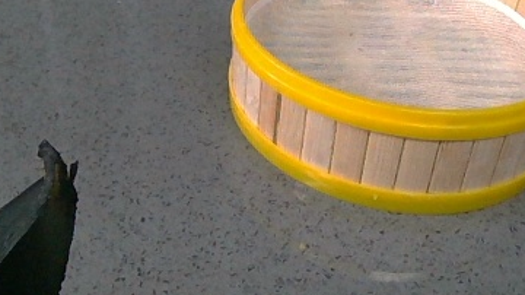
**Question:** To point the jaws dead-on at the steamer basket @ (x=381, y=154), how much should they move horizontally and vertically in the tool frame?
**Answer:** Right 5.4 centimetres, down 11.8 centimetres

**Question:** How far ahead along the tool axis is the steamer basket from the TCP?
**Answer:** ~15.9 centimetres

